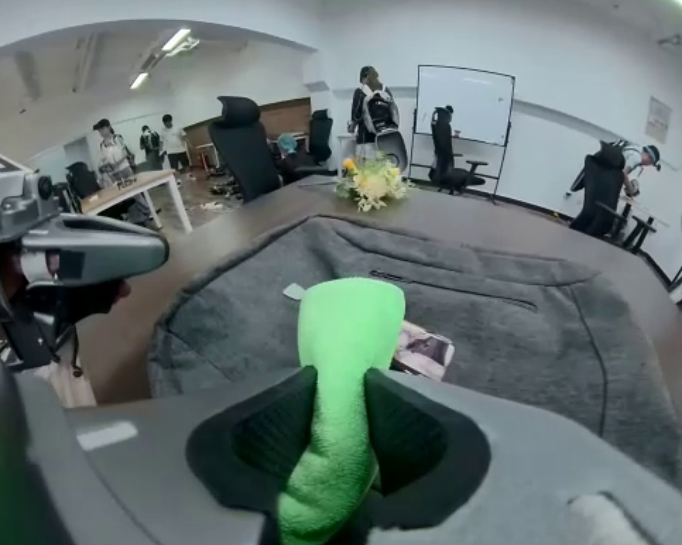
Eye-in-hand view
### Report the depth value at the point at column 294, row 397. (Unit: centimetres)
Approximately 7.7cm.

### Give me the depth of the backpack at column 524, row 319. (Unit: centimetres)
Approximately 14.8cm.

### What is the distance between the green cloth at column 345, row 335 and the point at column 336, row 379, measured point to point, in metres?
Approximately 0.022m.

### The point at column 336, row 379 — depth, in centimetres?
Approximately 9.6cm.

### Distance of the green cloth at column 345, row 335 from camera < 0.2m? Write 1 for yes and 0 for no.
1

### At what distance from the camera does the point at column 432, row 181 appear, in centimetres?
Approximately 223.3cm.

